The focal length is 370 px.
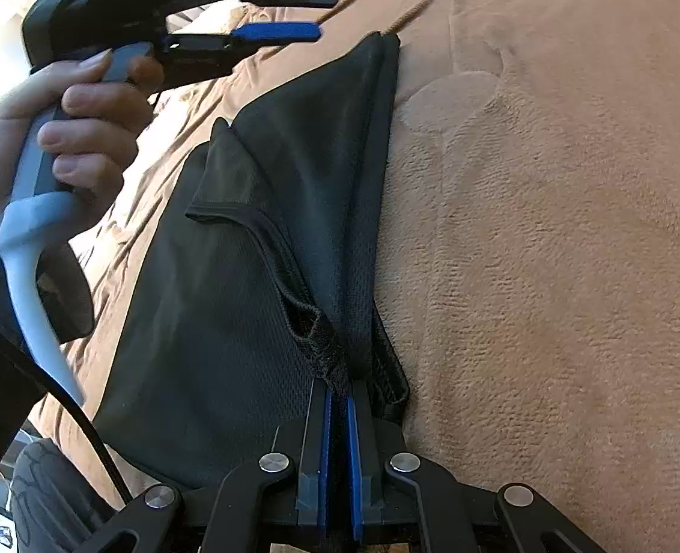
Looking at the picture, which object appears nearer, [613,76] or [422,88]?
[613,76]

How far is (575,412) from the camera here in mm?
87

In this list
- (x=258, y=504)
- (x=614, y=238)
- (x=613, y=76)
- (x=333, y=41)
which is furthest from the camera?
(x=333, y=41)

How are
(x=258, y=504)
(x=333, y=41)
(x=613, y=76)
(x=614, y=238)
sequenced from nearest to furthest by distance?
(x=258, y=504), (x=614, y=238), (x=613, y=76), (x=333, y=41)

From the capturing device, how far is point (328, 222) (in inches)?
6.82

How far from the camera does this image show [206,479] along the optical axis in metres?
0.15

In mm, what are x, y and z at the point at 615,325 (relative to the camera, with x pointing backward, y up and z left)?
(-91, -14, -84)

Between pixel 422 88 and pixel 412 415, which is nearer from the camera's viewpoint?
pixel 412 415

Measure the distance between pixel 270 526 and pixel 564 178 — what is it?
0.15m

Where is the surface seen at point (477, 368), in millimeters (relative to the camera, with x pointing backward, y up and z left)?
(-112, -29, -44)

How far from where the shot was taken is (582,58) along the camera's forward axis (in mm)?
141

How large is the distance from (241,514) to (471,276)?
0.11m

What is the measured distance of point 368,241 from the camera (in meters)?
0.16

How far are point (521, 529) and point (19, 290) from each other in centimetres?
17.4

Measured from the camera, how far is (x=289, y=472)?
75 millimetres

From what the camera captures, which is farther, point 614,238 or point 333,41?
point 333,41

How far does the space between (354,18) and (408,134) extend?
28.1cm

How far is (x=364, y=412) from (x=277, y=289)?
0.265 feet

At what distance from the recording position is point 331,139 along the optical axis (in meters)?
0.21

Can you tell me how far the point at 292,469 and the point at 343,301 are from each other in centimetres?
8.1

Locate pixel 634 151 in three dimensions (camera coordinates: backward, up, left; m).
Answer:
(-0.107, 0.052, -0.116)

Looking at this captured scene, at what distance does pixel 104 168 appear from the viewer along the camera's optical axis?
0.420 feet

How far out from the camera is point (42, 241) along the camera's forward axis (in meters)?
0.11
